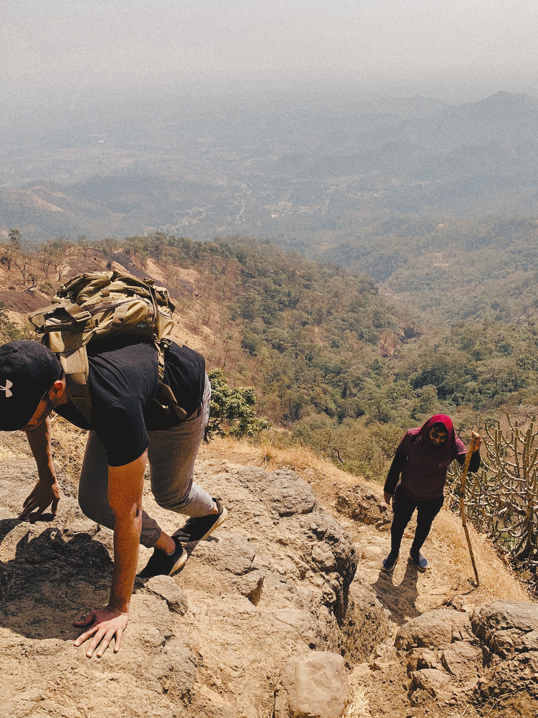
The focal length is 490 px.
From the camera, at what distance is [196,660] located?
2.38 metres

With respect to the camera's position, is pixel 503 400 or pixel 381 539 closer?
pixel 381 539

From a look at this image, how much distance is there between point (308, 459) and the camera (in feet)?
22.0

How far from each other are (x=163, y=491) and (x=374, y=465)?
1941cm

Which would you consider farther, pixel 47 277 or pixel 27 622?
pixel 47 277

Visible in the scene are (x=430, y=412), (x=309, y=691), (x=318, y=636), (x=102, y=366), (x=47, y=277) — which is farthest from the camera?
(x=430, y=412)

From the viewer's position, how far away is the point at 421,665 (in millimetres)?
2802

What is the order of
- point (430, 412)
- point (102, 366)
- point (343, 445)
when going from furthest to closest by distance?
point (430, 412), point (343, 445), point (102, 366)

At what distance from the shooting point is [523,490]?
6004mm

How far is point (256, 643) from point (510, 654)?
4.49 ft

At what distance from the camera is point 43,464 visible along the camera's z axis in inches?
105

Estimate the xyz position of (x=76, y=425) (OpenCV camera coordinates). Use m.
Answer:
(-0.86, 0.30, 2.17)

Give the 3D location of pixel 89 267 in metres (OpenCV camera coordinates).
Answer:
(-16.89, -8.51, 46.26)

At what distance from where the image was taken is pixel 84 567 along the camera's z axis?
2758 mm

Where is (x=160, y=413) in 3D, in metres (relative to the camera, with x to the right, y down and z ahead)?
(-0.49, 0.25, 2.20)

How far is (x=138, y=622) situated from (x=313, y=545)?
195cm

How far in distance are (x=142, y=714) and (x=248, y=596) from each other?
1.18m

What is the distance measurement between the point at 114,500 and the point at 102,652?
2.31ft

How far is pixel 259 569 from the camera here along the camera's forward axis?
334cm

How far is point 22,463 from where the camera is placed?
12.0 feet

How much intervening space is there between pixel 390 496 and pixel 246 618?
7.08 feet

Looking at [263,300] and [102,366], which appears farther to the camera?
[263,300]

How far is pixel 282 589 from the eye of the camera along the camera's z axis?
3.37m
